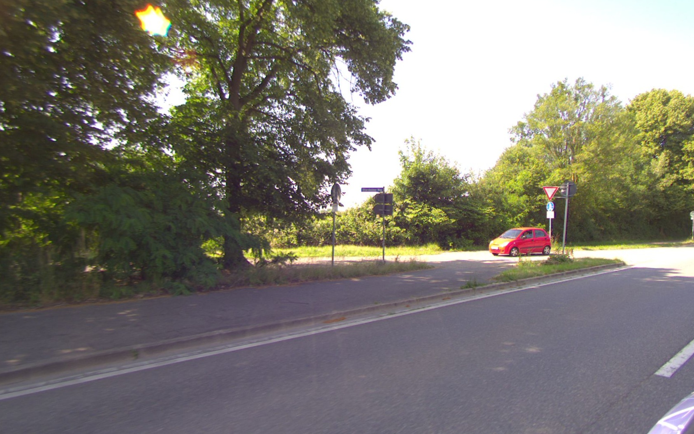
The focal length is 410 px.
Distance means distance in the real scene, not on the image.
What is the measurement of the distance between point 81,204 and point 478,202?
26809 mm

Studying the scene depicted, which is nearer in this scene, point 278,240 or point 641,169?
point 278,240

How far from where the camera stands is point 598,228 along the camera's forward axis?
1461 inches

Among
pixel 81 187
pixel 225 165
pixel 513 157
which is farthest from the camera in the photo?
pixel 513 157

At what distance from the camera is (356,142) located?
12.6 m

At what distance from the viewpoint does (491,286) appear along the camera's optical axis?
9.70 m

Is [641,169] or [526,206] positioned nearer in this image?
[526,206]

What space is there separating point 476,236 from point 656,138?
33918 mm

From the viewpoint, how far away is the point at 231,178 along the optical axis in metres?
11.1

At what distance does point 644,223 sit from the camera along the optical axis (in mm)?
43803

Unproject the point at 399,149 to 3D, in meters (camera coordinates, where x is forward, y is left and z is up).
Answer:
(26.76, -3.42, 4.27)

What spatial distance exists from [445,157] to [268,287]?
22950 mm

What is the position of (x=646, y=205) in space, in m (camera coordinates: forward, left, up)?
(43.00, -31.41, 1.14)

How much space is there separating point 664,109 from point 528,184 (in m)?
26.0

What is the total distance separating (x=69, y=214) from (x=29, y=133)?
1.55 metres

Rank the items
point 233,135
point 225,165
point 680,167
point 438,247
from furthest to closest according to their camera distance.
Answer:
point 680,167 → point 438,247 → point 233,135 → point 225,165

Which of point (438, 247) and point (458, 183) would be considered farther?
point (458, 183)

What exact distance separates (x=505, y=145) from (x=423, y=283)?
96.8 feet

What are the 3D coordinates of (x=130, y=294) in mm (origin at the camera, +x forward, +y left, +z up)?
(7287, 3878, -1336)

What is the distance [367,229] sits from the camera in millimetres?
25293

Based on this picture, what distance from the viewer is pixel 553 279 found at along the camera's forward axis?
1165 centimetres

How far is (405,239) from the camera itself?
2579cm

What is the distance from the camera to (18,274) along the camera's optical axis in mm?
7123
